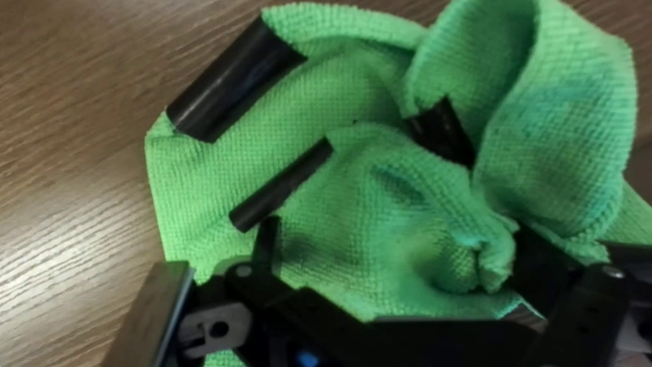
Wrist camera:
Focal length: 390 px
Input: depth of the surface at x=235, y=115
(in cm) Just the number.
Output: 14.4
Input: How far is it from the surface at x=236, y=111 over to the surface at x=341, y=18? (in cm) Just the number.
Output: 4.8
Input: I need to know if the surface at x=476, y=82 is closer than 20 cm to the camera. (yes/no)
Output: yes
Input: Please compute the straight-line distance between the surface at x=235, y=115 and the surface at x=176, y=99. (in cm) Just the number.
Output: 2.1
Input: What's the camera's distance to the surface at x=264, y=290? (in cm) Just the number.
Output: 10.3
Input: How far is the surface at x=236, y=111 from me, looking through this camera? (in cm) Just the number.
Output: 14.2
